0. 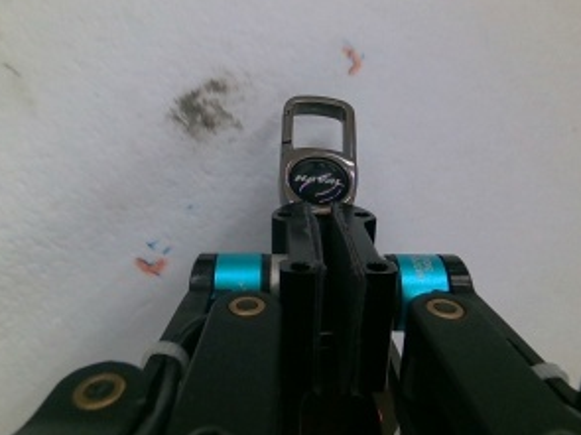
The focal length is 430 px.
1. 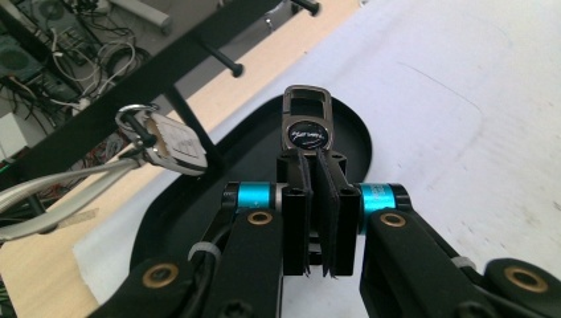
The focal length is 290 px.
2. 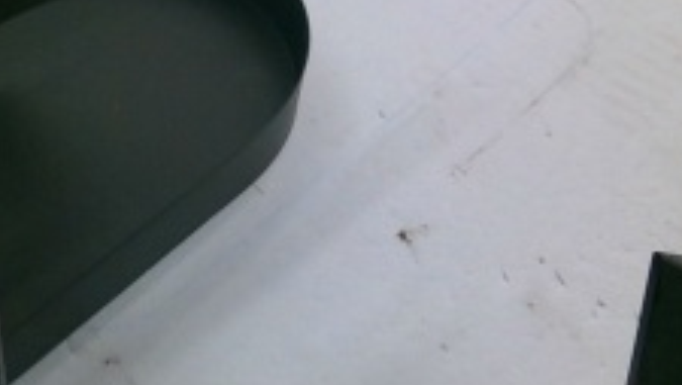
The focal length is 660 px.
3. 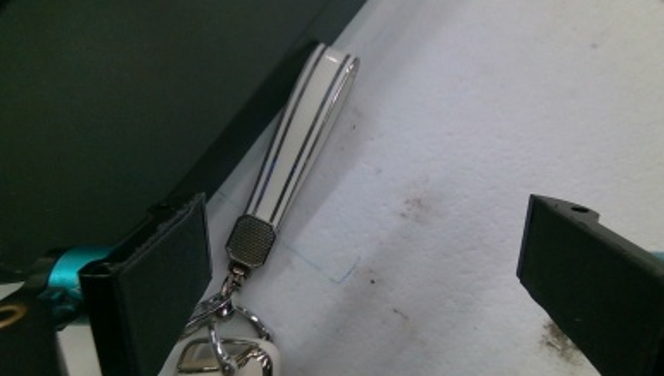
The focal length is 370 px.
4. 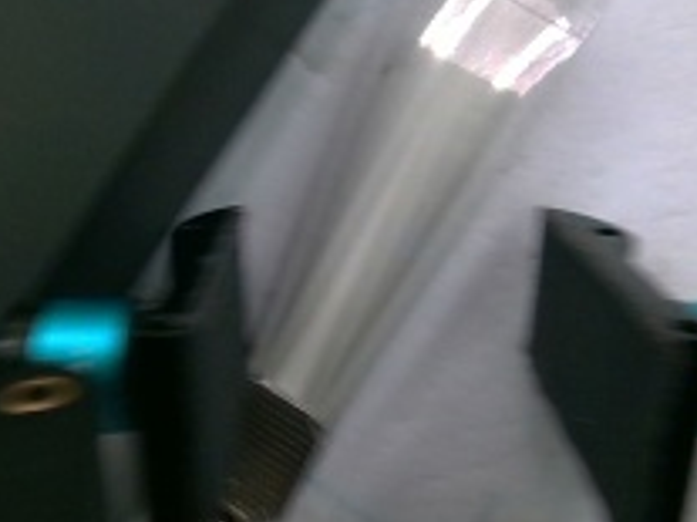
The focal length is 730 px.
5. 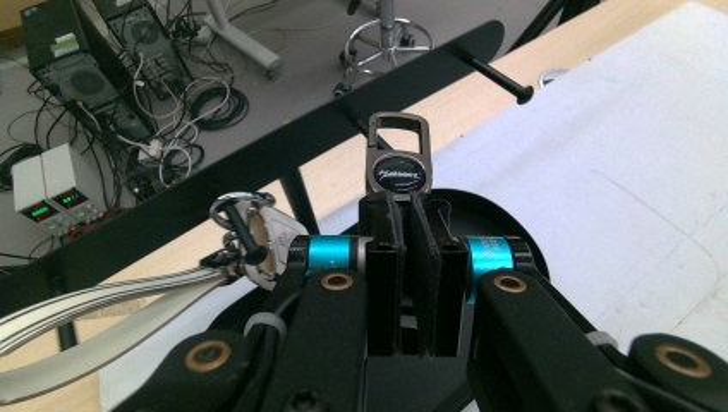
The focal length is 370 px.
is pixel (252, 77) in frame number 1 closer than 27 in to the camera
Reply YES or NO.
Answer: YES
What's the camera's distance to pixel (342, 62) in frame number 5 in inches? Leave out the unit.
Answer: 56.7
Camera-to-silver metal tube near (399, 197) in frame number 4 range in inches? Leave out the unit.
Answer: 4.5
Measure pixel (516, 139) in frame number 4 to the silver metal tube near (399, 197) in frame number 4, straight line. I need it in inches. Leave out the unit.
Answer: 0.8
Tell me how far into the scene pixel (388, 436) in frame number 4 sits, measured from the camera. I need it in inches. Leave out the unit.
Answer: 4.3
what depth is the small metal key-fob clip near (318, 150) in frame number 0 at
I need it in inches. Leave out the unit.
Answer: 4.5
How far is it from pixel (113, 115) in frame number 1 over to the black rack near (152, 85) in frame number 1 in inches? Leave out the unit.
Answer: 1.2
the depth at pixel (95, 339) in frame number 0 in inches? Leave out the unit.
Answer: 4.8
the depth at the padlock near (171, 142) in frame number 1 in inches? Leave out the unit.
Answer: 7.6
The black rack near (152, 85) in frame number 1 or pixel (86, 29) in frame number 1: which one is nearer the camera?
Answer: black rack near (152, 85) in frame number 1
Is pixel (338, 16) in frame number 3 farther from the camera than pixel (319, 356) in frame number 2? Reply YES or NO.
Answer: NO
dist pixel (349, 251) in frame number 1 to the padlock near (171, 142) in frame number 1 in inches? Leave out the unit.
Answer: 5.9
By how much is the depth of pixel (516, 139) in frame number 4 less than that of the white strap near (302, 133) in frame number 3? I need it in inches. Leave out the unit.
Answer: 0.9
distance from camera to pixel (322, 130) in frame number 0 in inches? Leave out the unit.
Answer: 5.8
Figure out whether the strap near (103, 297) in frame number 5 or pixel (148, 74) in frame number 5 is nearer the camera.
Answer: strap near (103, 297) in frame number 5
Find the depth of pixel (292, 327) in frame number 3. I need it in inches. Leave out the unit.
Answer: 5.5
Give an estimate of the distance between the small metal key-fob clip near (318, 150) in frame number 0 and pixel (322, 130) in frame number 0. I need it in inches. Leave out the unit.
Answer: 1.3
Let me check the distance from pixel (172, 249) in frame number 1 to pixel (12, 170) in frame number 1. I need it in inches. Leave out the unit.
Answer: 7.3
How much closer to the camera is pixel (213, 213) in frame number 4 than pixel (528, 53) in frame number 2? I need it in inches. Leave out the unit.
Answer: 8.7
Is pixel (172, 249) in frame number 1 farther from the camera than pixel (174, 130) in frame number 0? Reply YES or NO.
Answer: YES
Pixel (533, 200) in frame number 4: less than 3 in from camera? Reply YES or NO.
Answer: NO
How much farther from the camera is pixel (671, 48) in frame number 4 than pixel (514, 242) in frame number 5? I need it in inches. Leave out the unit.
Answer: 1.1
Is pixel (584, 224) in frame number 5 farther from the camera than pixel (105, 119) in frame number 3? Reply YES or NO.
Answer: YES
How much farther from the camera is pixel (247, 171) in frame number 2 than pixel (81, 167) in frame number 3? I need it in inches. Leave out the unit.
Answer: 3.3
